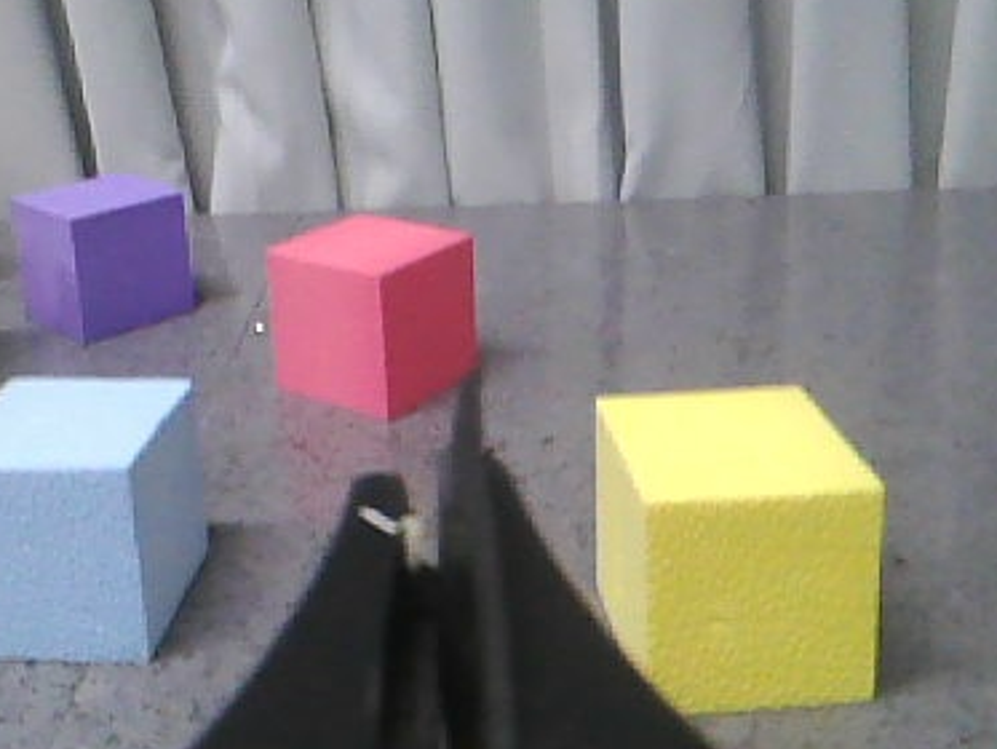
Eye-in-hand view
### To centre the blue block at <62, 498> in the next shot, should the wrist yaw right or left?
Left

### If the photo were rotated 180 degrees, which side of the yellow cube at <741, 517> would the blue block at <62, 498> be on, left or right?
Right

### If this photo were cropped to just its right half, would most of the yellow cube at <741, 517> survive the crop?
Yes

